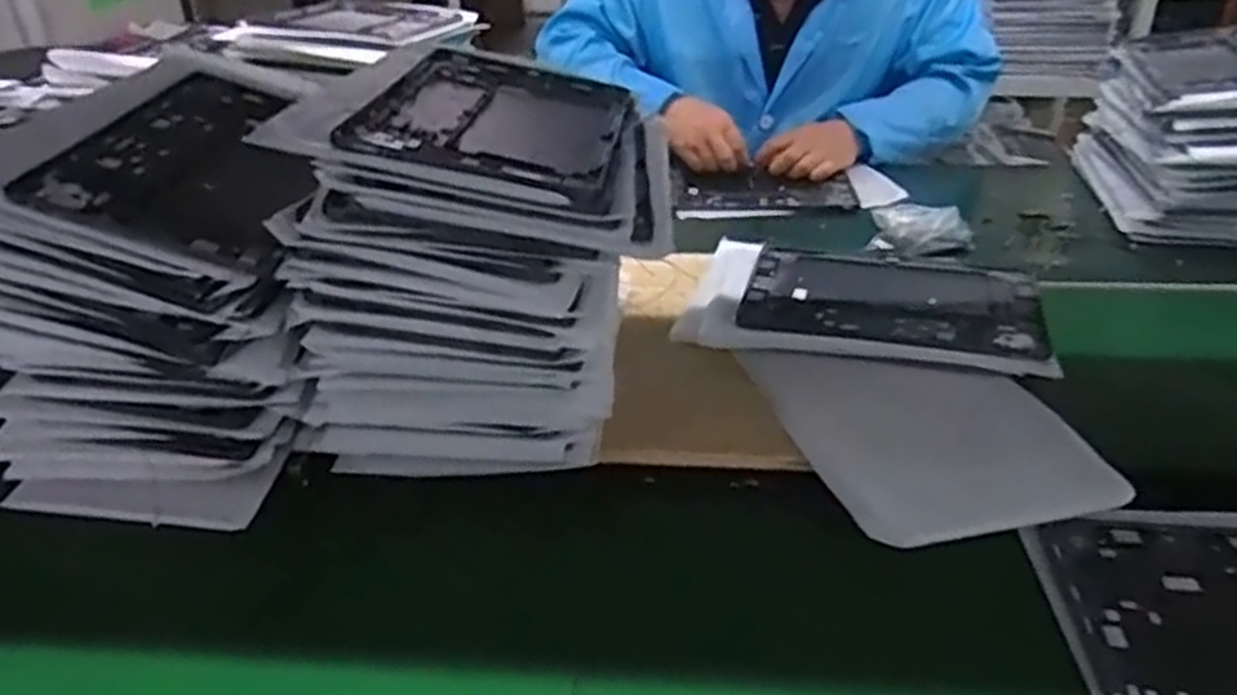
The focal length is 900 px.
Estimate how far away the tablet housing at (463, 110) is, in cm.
67.7
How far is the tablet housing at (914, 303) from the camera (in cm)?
83.6
